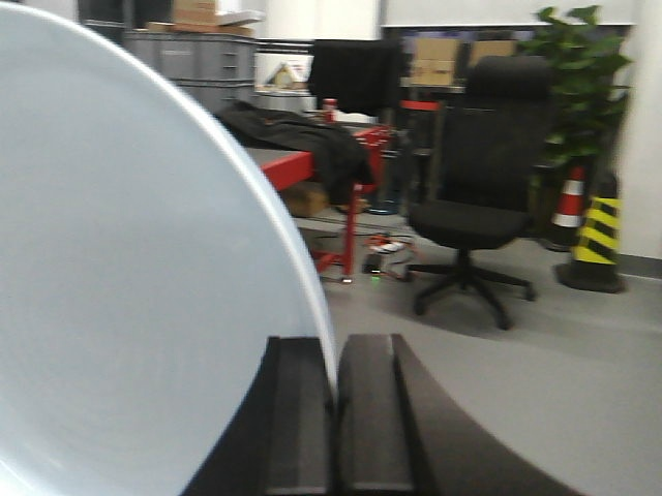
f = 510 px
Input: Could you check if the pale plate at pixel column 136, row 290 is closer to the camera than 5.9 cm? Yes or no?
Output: No.
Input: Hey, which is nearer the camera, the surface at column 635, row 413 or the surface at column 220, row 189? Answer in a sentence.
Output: The surface at column 635, row 413 and the surface at column 220, row 189 differ in depth, and the closer of them is the surface at column 220, row 189.
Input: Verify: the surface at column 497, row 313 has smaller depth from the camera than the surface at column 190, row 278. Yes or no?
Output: No.
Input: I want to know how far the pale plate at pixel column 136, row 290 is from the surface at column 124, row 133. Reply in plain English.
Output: Straight-line distance, the pale plate at pixel column 136, row 290 to the surface at column 124, row 133: 4.4 cm.
